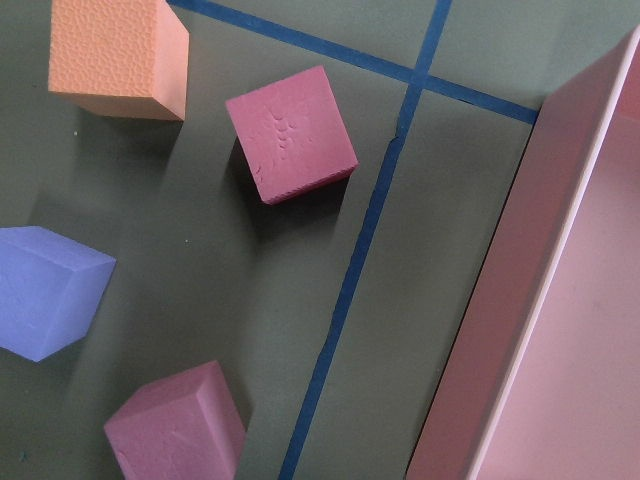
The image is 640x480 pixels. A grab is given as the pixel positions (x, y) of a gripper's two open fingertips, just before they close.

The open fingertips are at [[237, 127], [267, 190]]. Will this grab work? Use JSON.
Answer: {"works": false, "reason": "too_narrow"}

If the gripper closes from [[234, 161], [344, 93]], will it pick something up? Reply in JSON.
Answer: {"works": true}

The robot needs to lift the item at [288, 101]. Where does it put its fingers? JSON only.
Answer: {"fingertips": [[235, 164], [355, 120]]}

